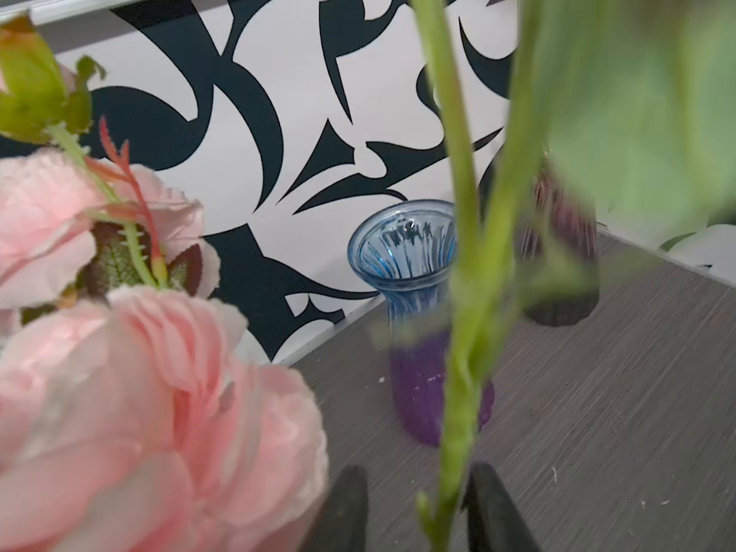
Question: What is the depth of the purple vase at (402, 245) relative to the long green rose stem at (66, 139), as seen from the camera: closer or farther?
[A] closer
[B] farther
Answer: B

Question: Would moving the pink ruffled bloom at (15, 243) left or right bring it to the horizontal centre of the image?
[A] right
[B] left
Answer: A

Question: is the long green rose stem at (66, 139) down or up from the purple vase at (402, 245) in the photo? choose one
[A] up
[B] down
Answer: A

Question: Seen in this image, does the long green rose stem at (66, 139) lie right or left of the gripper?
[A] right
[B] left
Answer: B

